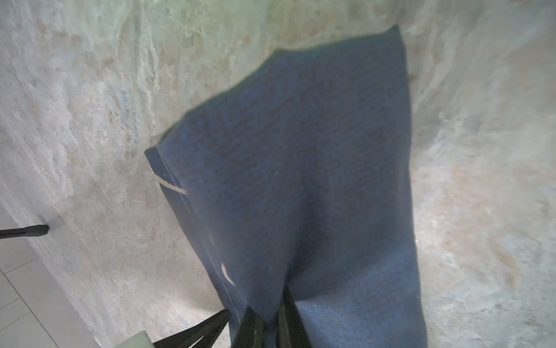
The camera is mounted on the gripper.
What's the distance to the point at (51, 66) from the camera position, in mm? 203 millimetres
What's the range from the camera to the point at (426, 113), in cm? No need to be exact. 10 centimetres
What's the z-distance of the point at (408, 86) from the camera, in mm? 99 millimetres
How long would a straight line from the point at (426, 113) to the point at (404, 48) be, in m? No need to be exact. 0.03 metres
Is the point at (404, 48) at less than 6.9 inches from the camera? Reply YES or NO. YES
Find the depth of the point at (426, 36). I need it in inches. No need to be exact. 4 inches
